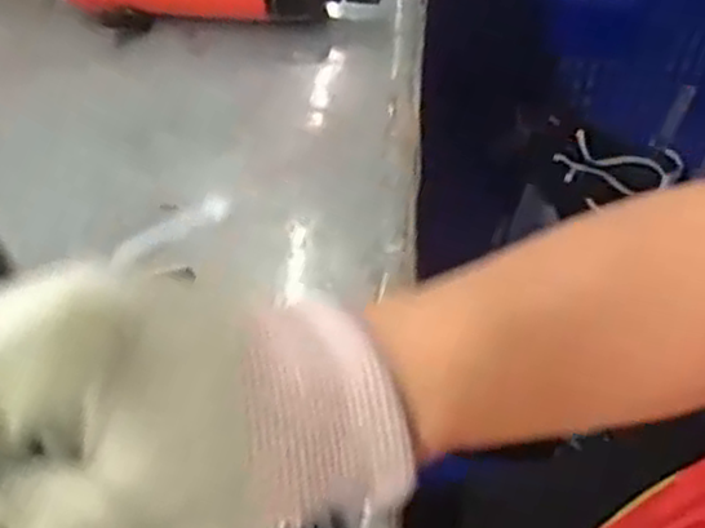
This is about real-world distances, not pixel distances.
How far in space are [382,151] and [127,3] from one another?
0.555 ft

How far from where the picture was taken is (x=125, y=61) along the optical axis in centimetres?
54.2

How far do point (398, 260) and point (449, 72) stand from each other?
79.8 cm

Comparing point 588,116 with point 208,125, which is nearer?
point 208,125

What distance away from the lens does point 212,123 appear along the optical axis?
52.5 cm

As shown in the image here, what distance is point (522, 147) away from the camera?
1283 mm

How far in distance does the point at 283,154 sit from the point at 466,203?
82.0 centimetres

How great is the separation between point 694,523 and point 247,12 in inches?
14.03

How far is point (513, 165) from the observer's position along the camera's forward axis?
129.5 cm

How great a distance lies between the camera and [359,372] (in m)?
0.246

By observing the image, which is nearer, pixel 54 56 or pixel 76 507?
pixel 76 507

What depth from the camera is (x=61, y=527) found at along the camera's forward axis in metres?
0.221

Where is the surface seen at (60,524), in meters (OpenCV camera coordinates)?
(-0.066, 0.059, 0.221)

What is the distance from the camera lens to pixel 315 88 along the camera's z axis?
528 millimetres

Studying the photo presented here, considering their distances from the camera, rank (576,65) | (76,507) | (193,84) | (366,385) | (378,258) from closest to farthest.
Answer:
1. (76,507)
2. (366,385)
3. (378,258)
4. (193,84)
5. (576,65)

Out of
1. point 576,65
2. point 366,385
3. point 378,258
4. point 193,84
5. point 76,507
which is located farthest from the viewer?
point 576,65

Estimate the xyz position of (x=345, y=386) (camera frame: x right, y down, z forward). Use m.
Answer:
(-0.002, 0.031, 0.244)

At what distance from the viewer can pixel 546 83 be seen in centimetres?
122.1

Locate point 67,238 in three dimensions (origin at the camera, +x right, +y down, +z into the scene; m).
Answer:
(-0.155, -0.014, 0.520)

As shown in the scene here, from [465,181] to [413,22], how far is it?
2.512 feet

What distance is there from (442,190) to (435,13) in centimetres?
24.7

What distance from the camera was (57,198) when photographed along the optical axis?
0.523 m
